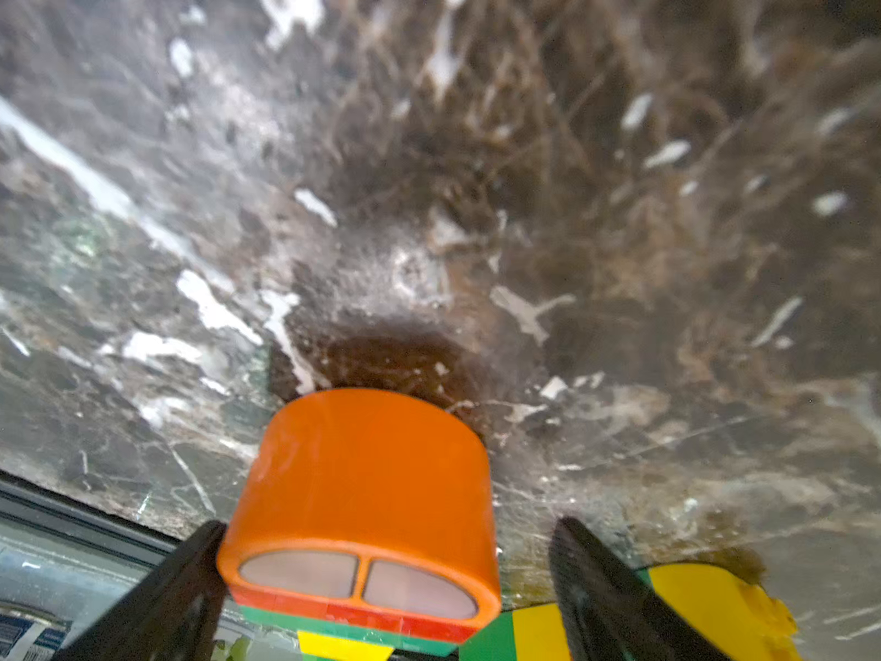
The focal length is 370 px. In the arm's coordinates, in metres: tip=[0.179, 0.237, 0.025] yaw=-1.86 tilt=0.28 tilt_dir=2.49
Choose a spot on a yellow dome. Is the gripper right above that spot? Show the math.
Yellow dome: at (710, 606)
Spot straight below the gripper: (399, 469)
Gap right in the picture ~ 0.103 m
Gap up in the picture ~ -0.040 m
Picture right, in the arm's axes = (cos(yaw), sin(yaw)) = (cos(-1.86), sin(-1.86)) = (-0.285, -0.958)
Picture up, in the arm's axes = (-sin(yaw), cos(yaw)) = (0.958, -0.285)
Move = gap right * picture right + gap up * picture up = 0.103 * (-0.285, -0.958) + (-0.040) * (0.958, -0.285) = (-0.068, -0.087) m
Target = tip + move = (0.179, 0.237) + (-0.068, -0.087) = (0.111, 0.150) m
Length of the move = sqrt((-0.068)**2 + (-0.087)**2) = 0.110 m
Lined up (within 0.02 m)? 0.110 >= 0.02, so no
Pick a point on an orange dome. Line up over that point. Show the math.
Orange dome: at (366, 475)
Spot straight below the gripper: (399, 469)
Gap right in the picture ~ -0.004 m
Gap up in the picture ~ 0.032 m
Picture right, in the arm's axes = (cos(yaw), sin(yaw)) = (cos(-1.86), sin(-1.86)) = (-0.285, -0.958)
Picture up, in the arm's axes = (-sin(yaw), cos(yaw)) = (0.958, -0.285)
Move = gap right * picture right + gap up * picture up = -0.004 * (-0.285, -0.958) + 0.032 * (0.958, -0.285) = (0.032, -0.005) m
Target = tip + move = (0.179, 0.237) + (0.032, -0.005) = (0.211, 0.232) m
Length of the move = sqrt(0.032**2 + (-0.005)**2) = 0.032 m
Lined up already (within 0.02 m)? 0.032 >= 0.02, so no
